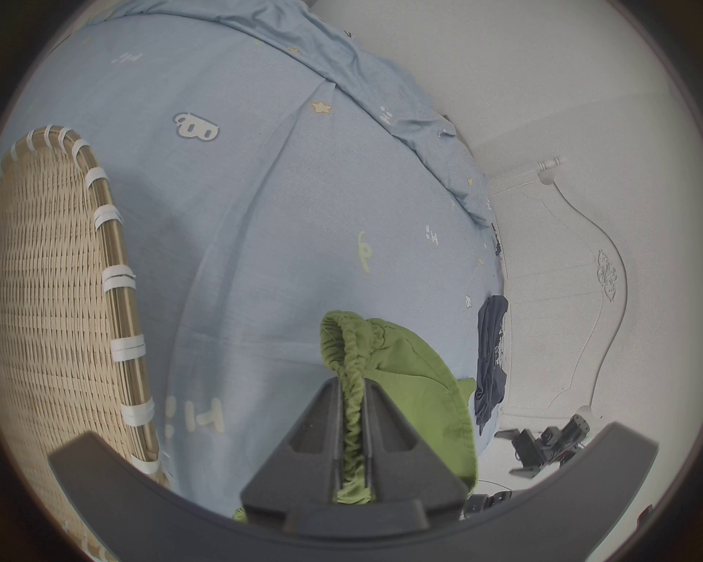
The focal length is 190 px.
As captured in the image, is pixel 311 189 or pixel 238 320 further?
pixel 311 189

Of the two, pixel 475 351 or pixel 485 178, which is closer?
pixel 475 351

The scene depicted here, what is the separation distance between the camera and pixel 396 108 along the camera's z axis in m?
0.321

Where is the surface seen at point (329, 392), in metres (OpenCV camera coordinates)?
(-0.009, 0.048, 0.074)

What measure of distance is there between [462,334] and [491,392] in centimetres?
33.2

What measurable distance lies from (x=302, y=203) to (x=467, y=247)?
0.527m

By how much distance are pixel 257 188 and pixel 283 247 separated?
0.062 metres

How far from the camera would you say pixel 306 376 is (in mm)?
158

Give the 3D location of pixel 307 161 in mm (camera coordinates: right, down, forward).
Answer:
(-52, -141, 197)

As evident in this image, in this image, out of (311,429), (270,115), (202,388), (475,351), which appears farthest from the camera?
(475,351)

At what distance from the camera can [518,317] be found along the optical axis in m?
0.720

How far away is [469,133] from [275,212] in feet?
5.699

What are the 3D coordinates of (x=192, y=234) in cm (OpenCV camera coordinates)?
(-12.2, -3.6, 11.6)

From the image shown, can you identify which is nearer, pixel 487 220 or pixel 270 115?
pixel 270 115

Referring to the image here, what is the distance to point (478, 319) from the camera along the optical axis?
496mm

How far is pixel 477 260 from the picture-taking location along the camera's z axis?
0.571 meters

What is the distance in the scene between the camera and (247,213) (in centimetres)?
14.7

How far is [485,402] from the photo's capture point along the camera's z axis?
426 millimetres

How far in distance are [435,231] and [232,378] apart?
0.415 metres

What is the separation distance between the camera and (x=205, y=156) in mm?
124

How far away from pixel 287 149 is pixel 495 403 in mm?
846

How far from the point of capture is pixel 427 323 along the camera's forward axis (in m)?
0.301

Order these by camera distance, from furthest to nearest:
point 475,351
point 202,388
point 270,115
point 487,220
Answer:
1. point 487,220
2. point 475,351
3. point 270,115
4. point 202,388
